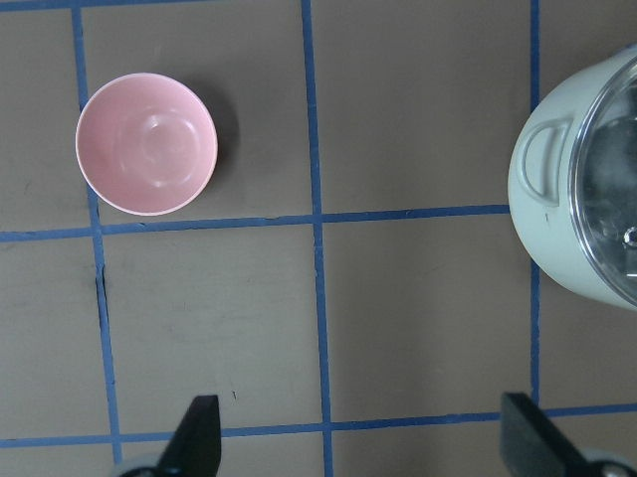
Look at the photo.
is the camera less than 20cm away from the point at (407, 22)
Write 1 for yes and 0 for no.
0
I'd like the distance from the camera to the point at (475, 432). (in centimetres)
52.7cm.
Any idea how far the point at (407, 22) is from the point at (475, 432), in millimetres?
461mm.
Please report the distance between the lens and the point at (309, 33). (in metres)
0.483m.
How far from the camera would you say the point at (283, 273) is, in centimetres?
50.7cm.
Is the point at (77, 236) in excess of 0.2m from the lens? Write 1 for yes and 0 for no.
1
